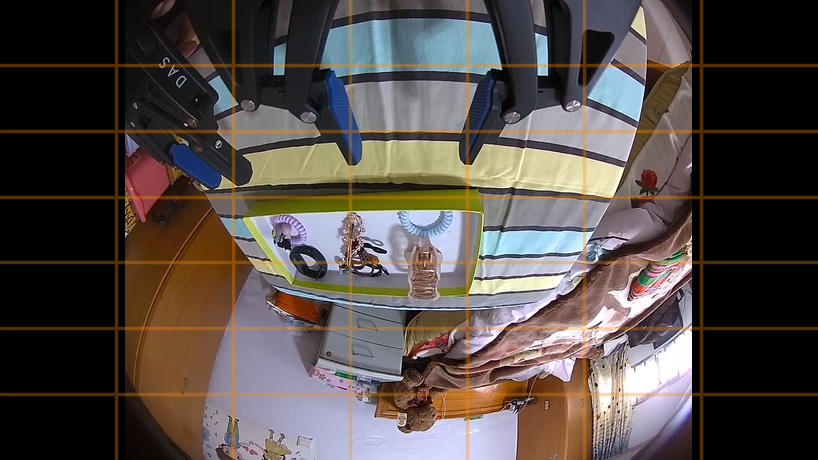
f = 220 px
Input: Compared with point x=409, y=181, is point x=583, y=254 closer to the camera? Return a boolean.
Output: False
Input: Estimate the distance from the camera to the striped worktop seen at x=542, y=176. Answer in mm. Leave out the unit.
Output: 184
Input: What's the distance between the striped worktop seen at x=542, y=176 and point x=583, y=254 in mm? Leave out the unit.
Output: 348
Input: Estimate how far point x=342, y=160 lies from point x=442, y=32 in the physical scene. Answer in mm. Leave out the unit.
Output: 141
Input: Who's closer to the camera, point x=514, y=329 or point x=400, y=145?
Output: point x=400, y=145
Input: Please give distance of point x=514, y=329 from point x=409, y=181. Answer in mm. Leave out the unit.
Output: 678
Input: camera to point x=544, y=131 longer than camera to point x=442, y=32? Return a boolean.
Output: True
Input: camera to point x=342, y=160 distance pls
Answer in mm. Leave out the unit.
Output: 193
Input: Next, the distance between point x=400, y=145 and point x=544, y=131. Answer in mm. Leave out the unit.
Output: 129
